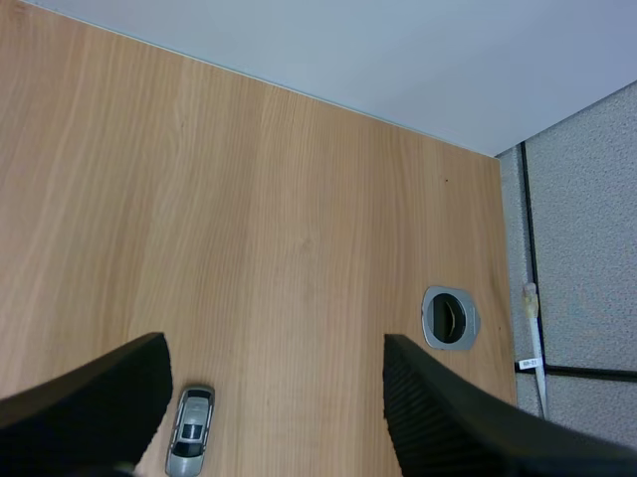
what's the real distance the spot at (435,125) to the car near (191,432) Answer: 40.6 centimetres
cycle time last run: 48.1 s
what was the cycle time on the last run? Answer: The last run's cycle time was 48.1 s.
Distance of the car near (191,432) from the lens? Answer: 28.6 centimetres
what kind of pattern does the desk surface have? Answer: light wood grain
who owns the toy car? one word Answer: unknown
Can you see whether the spot at (150,25) or the spot at (411,282) is farther from the camera? Answer: the spot at (411,282)
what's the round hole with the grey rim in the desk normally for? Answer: passing cables through the desk
